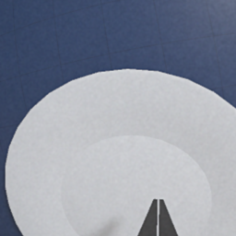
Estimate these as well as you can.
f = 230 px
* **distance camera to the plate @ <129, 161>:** 18.5 centimetres
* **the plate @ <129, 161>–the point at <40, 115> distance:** 8.1 centimetres
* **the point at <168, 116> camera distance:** 16.7 centimetres
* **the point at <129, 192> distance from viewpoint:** 19.1 centimetres
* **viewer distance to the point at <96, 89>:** 16.4 centimetres
